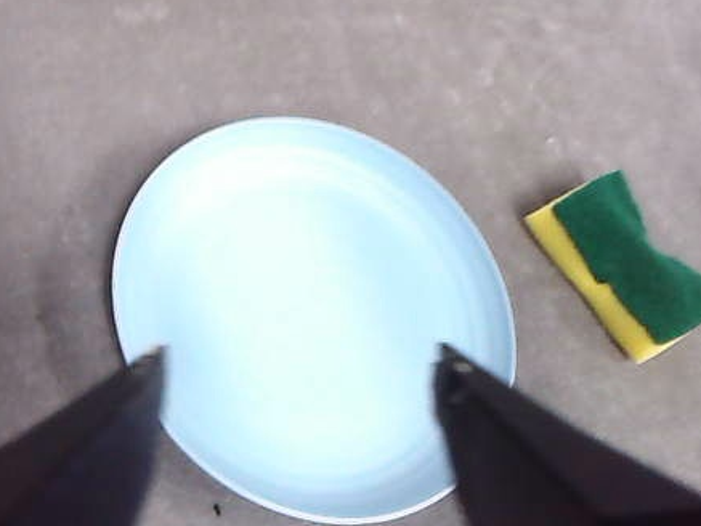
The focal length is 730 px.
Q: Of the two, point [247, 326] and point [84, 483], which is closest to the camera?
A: The nearer one is point [84, 483].
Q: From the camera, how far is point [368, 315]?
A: Close to 369mm.
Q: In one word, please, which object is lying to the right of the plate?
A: Sponge
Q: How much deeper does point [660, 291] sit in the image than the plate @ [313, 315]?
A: 66mm, approximately.
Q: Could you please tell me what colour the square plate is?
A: The plate is round, and light blue.
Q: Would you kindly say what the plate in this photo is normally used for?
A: Serving food
